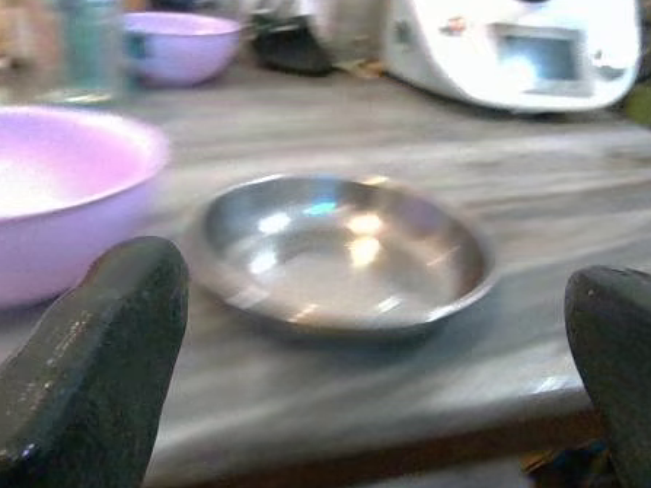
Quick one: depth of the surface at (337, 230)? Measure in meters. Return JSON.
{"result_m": 0.355}
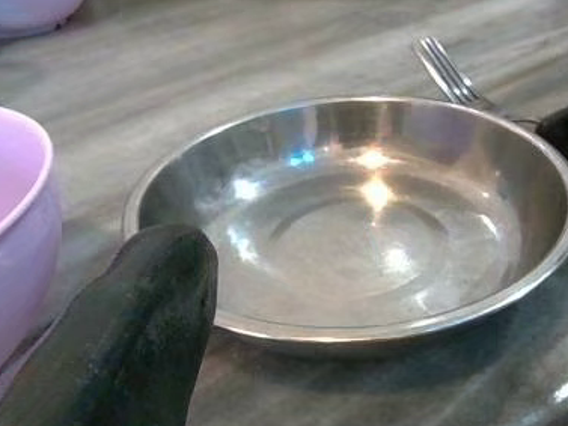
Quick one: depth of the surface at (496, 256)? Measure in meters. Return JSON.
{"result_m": 0.220}
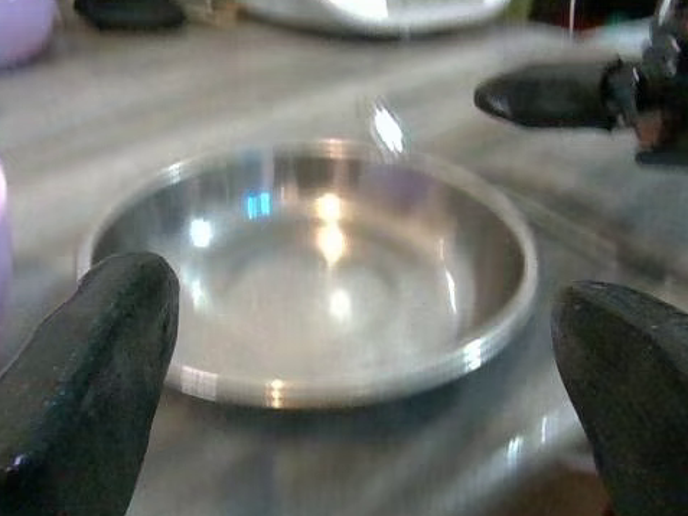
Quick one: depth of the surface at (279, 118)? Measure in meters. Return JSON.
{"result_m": 0.399}
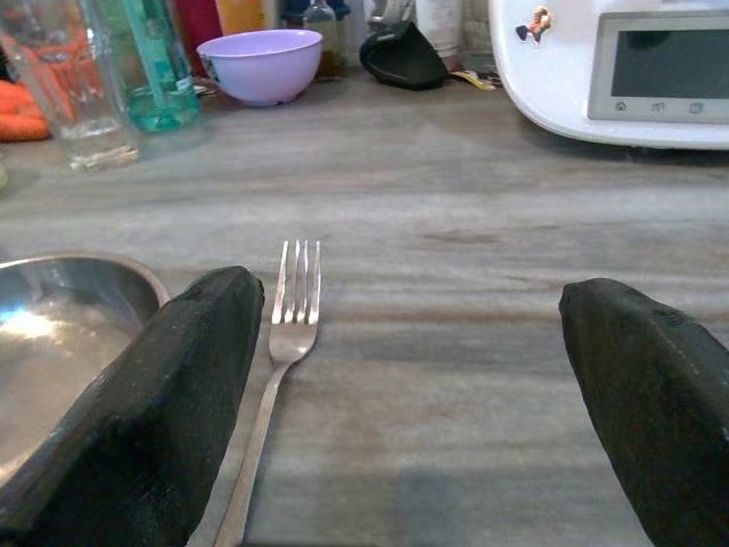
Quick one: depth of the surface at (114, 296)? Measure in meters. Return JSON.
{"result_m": 0.218}
